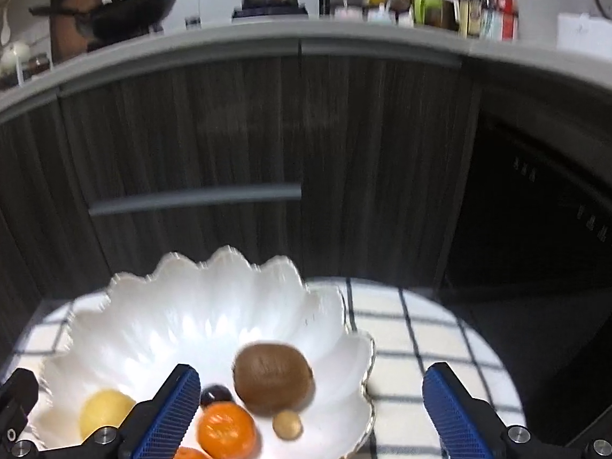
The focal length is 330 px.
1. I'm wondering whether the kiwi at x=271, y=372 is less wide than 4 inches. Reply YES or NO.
YES.
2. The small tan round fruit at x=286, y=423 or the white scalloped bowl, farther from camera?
white scalloped bowl
